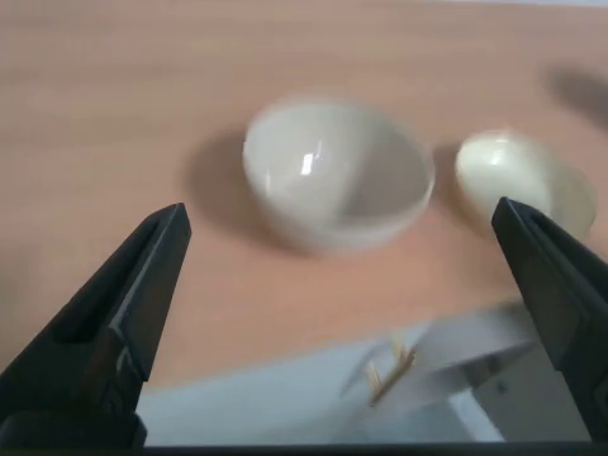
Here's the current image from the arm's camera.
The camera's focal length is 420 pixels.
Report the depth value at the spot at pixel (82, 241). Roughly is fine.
approx. 26 cm
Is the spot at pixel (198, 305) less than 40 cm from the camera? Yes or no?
yes
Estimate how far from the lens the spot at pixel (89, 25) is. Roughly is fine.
approx. 44 cm
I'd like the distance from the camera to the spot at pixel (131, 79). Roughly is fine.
approx. 39 cm
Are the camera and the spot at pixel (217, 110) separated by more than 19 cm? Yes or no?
yes
